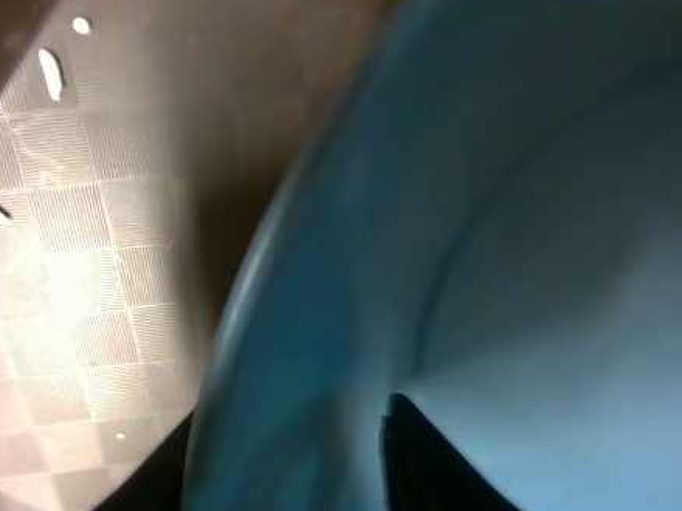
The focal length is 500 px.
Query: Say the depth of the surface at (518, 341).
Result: 10.1 cm
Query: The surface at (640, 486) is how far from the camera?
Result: 12.0 cm
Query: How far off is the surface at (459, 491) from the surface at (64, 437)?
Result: 8.2 cm
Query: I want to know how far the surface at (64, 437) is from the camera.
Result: 10.2 cm
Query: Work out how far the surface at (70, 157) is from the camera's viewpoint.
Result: 8.3 cm
